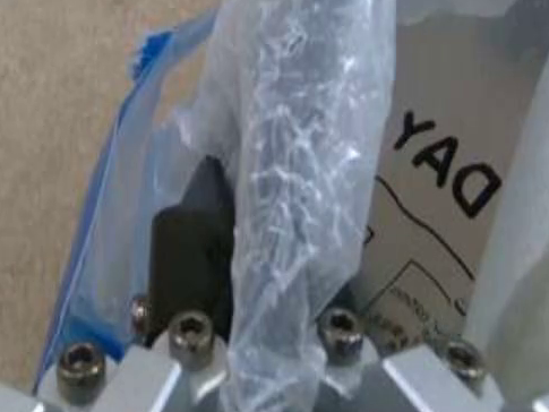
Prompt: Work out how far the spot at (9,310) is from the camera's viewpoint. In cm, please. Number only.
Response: 39.2

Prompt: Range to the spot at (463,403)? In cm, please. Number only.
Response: 8.7

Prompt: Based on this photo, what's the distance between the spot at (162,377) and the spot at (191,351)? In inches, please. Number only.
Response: 0.5

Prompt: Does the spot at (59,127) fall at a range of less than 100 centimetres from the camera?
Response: yes

